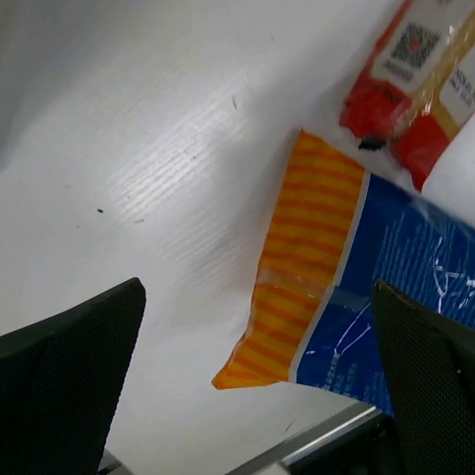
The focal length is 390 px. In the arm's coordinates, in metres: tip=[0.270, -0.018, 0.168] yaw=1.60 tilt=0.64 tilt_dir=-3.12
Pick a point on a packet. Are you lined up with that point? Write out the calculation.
Packet: pixel (443, 51)
Spot straight below the gripper: (262, 214)
Gap right in the picture ≈ 0.112 m
Gap up in the picture ≈ 0.109 m
Picture right, in the arm's axes = (cos(yaw), sin(yaw)) = (cos(1.60), sin(1.60)) = (-0.029, 1.000)
Picture up, in the arm's axes = (-sin(yaw), cos(yaw)) = (-1.000, -0.029)
Move = gap right · picture right + gap up · picture up = 0.112 · (-0.029, 1.000) + 0.109 · (-1.000, -0.029) = (-0.112, 0.109) m
Target = tip + move = (0.270, -0.018) + (-0.112, 0.109) = (0.158, 0.091) m
Distance to move = √((-0.112)² + 0.109²) = 0.156 m
Lined up (within 0.02 m)? 0.156 ≥ 0.02, so no
